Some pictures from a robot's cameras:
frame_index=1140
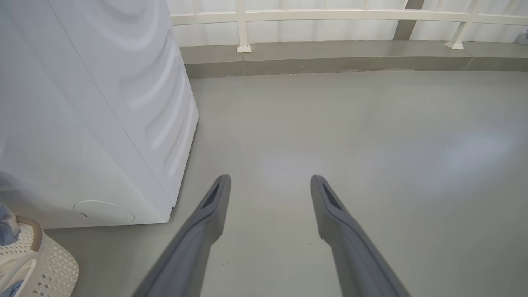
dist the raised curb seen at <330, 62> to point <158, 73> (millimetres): 744
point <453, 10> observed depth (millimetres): 926
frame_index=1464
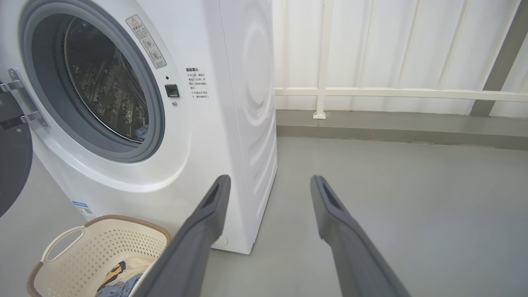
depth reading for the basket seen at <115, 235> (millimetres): 548
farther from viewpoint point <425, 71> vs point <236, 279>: point <425, 71>
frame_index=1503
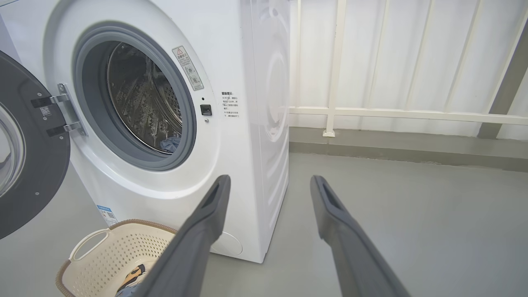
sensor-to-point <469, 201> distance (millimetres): 715
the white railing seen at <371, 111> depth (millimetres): 1007
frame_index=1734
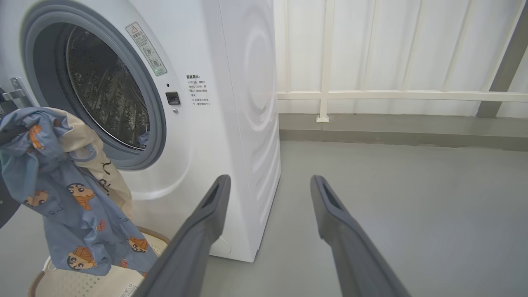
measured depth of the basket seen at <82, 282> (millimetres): 478
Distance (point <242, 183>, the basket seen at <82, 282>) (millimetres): 497
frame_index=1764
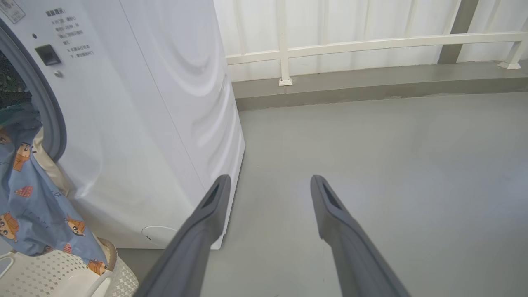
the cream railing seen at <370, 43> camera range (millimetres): 862
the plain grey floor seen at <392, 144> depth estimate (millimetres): 665
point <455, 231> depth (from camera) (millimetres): 418
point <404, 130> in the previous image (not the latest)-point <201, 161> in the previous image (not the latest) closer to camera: point <201, 161> in the previous image (not the latest)
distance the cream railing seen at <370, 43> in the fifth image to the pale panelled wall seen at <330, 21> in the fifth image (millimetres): 205
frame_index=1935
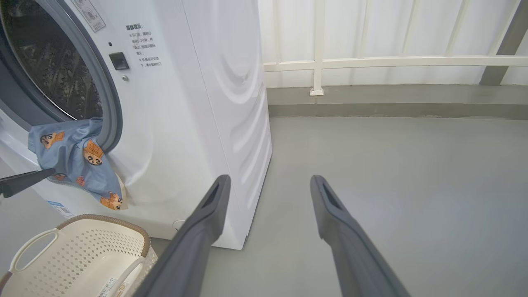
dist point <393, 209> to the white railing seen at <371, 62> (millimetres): 638
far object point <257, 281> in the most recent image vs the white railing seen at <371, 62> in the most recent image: white railing seen at <371, 62> in the most recent image
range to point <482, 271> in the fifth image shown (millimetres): 346
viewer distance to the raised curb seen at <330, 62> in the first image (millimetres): 898
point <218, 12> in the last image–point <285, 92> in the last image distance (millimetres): 773
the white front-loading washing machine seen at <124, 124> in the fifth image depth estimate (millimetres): 247
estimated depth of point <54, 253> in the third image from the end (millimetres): 323
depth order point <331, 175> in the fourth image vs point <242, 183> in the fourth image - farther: point <331, 175> in the fourth image
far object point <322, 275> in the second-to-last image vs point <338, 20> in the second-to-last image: point <338, 20> in the second-to-last image
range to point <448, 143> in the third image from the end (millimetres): 895
